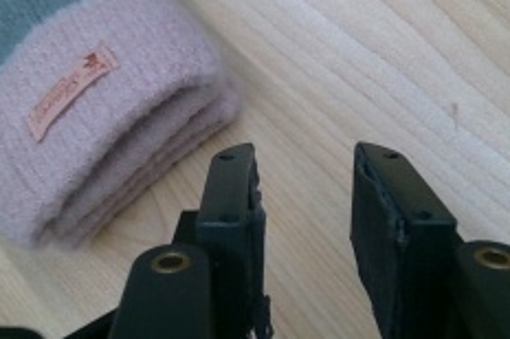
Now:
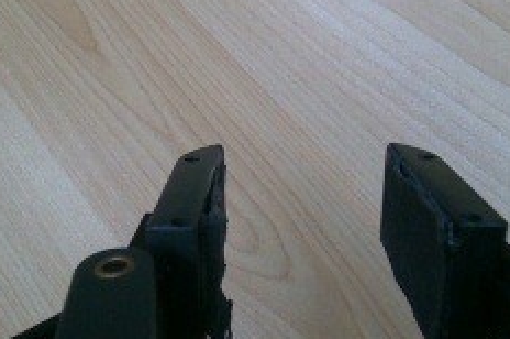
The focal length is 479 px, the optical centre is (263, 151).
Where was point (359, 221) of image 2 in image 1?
hidden
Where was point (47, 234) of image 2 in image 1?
out of view
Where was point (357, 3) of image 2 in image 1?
out of view
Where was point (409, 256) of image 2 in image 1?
on the gripper
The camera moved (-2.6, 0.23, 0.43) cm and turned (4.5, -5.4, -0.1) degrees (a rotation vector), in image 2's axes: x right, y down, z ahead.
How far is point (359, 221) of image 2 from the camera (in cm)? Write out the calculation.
In image 1: hidden, so can't triangulate
Estimated depth: about 15.7 cm
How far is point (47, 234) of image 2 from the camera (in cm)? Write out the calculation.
In image 1: out of view, so can't triangulate
Estimated depth: about 17.1 cm
